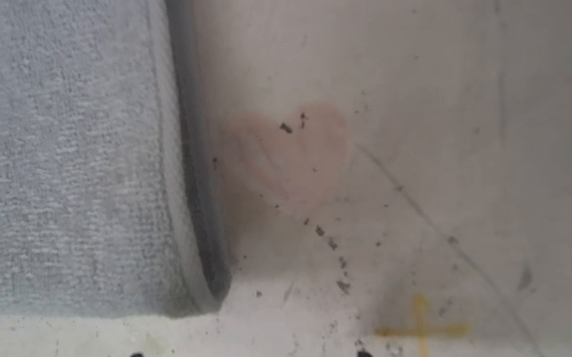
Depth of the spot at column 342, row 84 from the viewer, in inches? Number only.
3.7
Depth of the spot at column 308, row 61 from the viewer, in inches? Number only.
3.7
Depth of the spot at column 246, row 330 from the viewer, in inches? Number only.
4.5
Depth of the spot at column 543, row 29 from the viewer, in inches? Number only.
3.4
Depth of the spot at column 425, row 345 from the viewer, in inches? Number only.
4.2
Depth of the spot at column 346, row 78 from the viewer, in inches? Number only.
3.7
